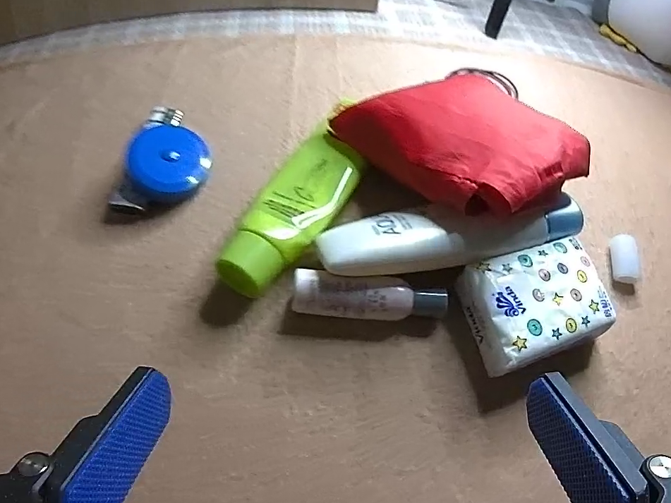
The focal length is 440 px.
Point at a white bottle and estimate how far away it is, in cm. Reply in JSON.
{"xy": [321, 293], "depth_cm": 19.2}
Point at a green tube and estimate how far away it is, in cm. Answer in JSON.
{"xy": [305, 194], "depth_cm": 22.7}
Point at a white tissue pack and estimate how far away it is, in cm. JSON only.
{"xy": [537, 302], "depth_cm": 18.7}
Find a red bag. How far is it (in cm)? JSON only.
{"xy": [462, 143], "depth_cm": 20.6}
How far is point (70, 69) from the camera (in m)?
0.292
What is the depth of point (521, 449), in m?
0.178
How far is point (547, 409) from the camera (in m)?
0.096
